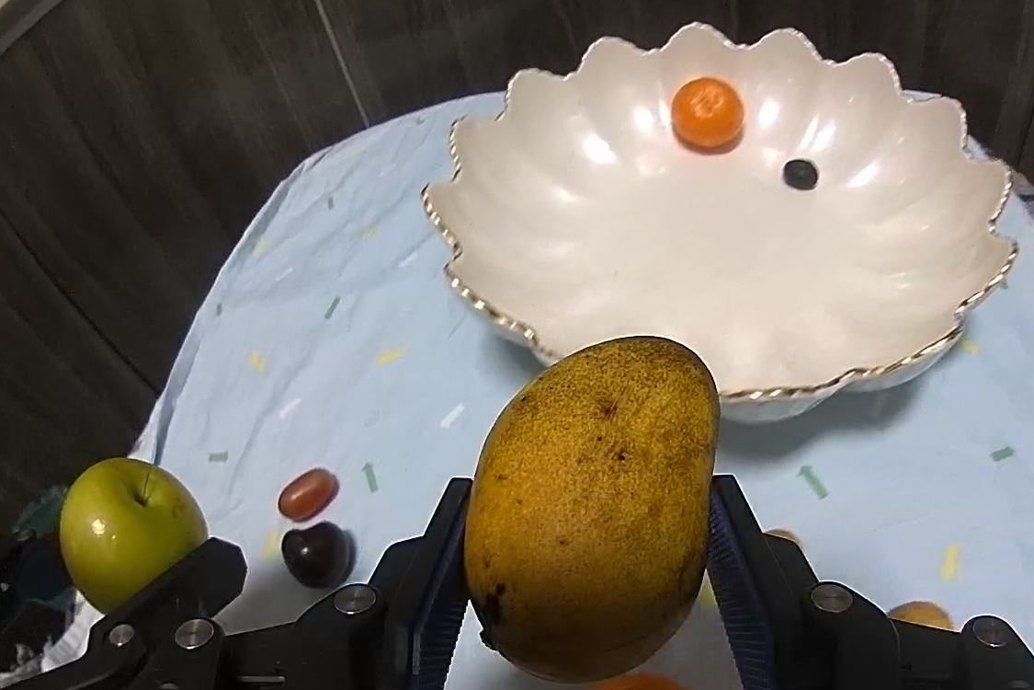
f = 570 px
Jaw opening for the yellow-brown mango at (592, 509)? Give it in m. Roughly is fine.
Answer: 0.05
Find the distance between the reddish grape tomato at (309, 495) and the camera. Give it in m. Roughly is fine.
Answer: 0.23
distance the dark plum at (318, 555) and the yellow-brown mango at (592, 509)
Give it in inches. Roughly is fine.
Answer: 7
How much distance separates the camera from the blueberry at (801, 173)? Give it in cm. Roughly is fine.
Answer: 31
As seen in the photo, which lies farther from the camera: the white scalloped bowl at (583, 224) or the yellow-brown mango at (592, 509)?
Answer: white scalloped bowl
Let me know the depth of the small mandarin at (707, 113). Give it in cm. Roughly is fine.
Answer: 32
